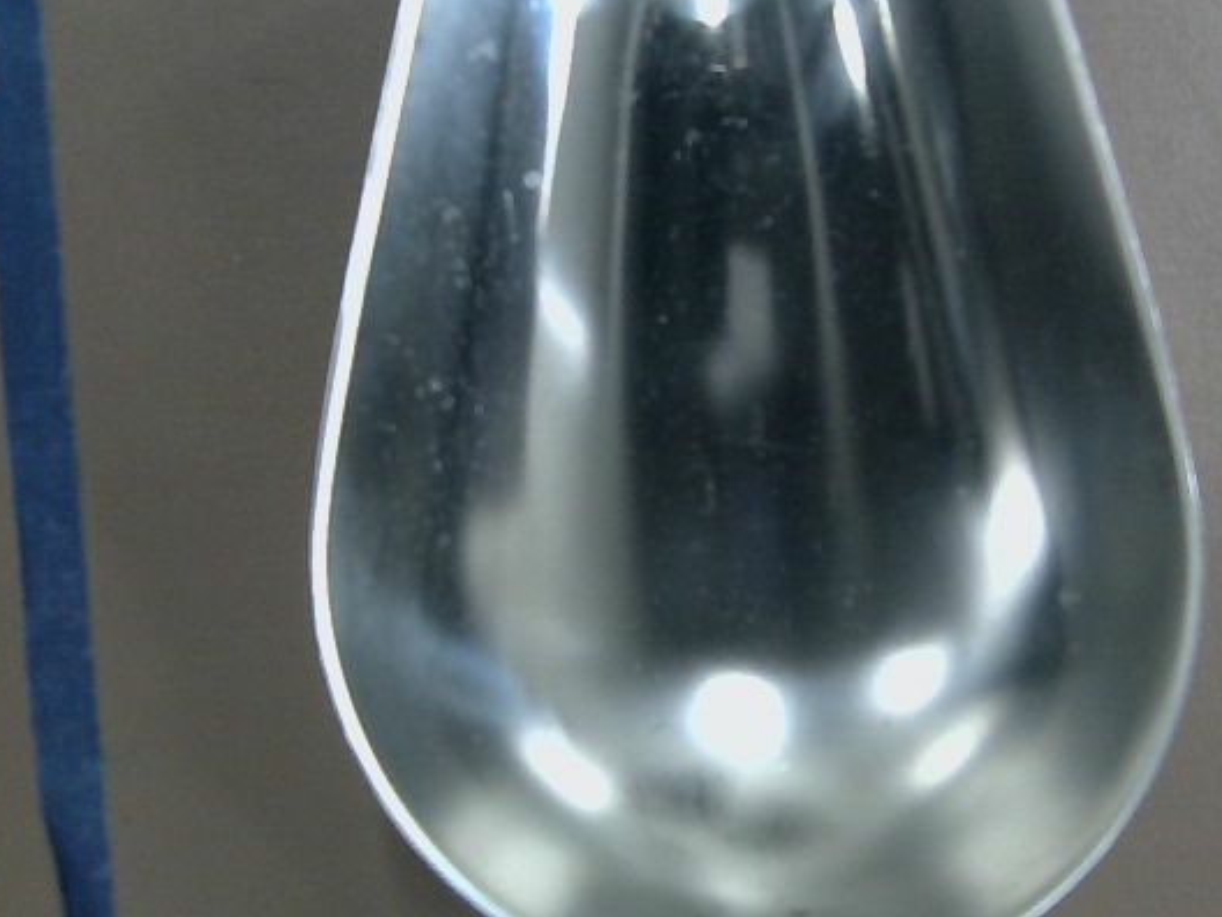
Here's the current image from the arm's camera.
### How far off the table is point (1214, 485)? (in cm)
0.0

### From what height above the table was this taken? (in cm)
16.1

